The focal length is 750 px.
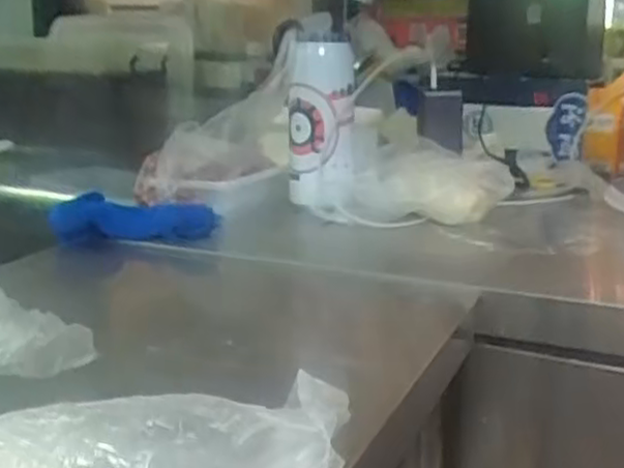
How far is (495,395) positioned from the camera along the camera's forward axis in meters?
0.642

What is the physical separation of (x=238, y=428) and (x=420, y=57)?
0.951 m

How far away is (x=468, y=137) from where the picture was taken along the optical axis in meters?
1.057

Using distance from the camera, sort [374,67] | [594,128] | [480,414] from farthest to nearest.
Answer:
[374,67], [594,128], [480,414]

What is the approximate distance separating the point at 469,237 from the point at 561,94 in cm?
39.5

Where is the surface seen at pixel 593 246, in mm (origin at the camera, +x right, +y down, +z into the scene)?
(260, 12, 677)

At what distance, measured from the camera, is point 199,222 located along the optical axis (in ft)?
2.497

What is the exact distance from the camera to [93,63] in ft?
3.978

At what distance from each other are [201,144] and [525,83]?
44.6 centimetres

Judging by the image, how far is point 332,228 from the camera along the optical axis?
0.746m

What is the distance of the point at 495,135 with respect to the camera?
1.016 m

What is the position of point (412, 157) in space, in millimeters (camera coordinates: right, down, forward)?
(110, -84, 817)

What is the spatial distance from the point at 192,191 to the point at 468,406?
36.2 cm

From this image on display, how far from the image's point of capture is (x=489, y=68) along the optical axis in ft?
3.510

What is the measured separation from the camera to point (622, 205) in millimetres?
804

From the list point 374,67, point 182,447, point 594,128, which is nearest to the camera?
point 182,447

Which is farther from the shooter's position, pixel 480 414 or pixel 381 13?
pixel 381 13

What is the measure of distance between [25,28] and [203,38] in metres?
0.424

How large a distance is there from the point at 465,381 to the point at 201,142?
368mm

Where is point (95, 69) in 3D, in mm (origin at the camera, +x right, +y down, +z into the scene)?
(-346, -263, 1214)

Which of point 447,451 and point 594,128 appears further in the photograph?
point 594,128

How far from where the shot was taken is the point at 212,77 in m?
1.316
